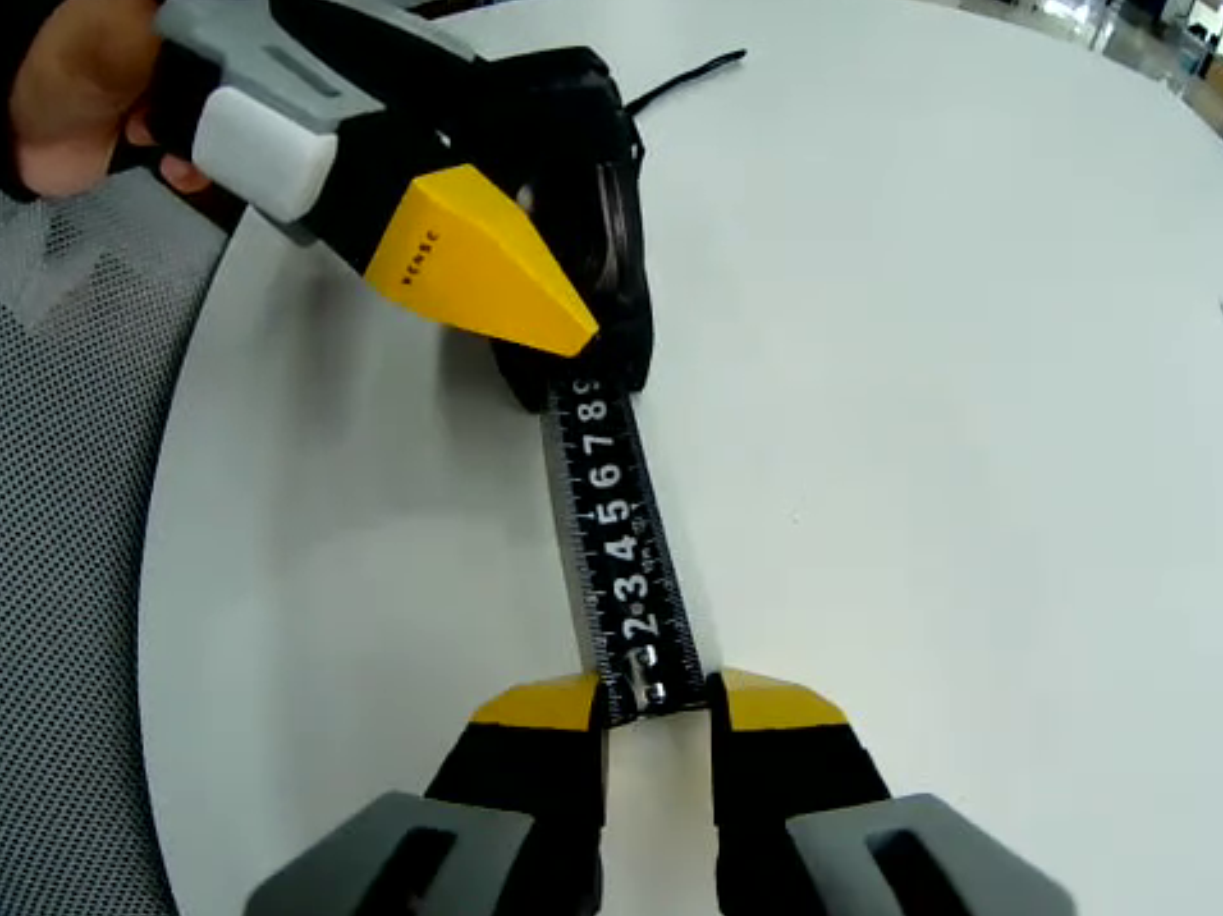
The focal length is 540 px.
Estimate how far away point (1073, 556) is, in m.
0.135
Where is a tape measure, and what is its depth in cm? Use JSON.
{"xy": [635, 635], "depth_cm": 11.6}
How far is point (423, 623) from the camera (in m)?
0.133
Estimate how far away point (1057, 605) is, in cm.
12.8
